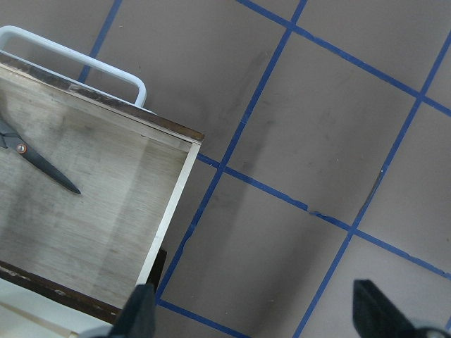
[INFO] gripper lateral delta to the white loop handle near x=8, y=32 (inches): left: 10
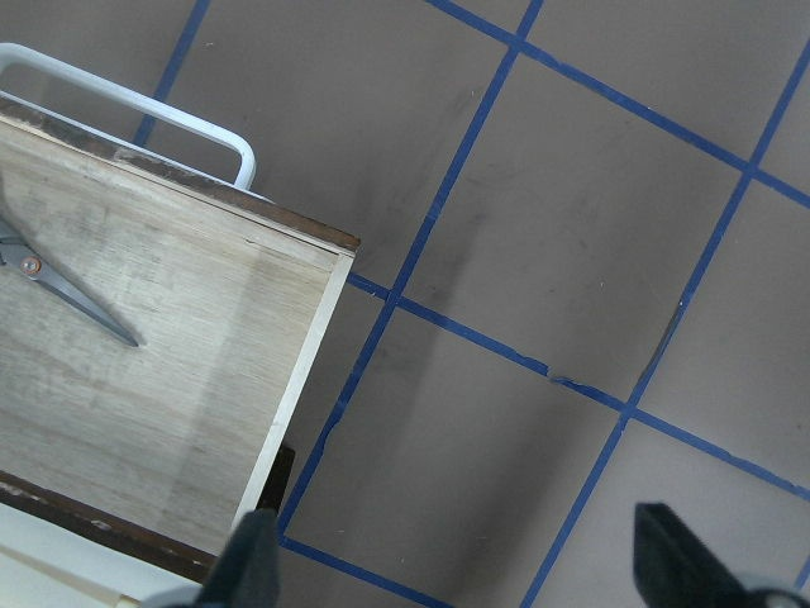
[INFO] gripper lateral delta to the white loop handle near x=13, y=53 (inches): left: 10
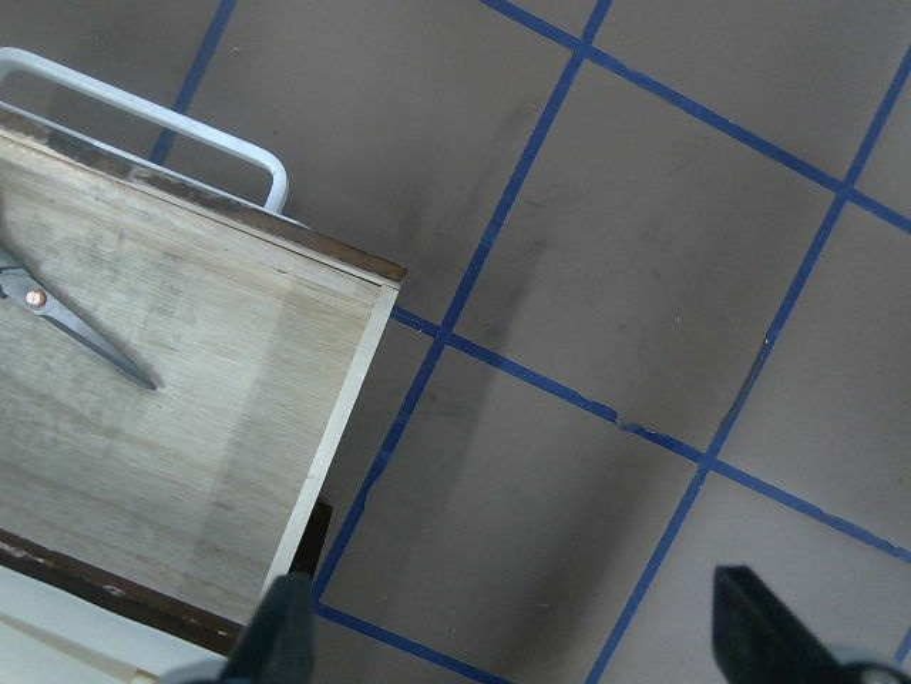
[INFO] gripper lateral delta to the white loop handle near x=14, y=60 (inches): left: 10
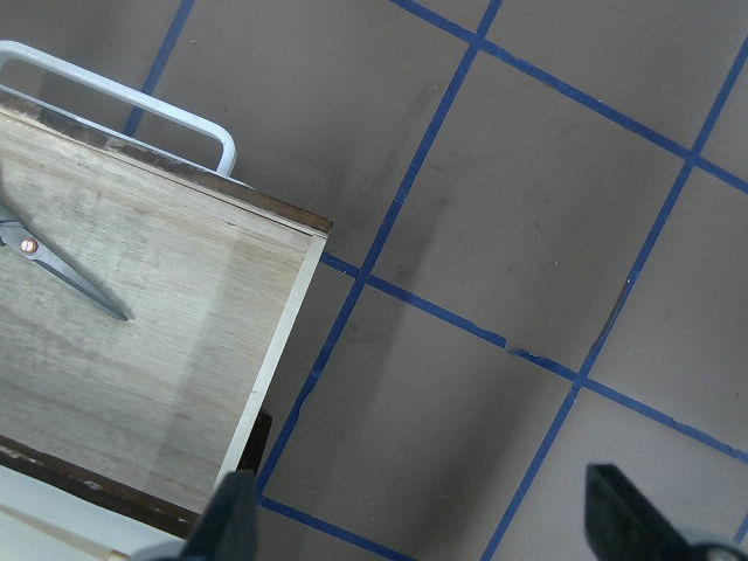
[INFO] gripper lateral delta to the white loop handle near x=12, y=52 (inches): left: 10
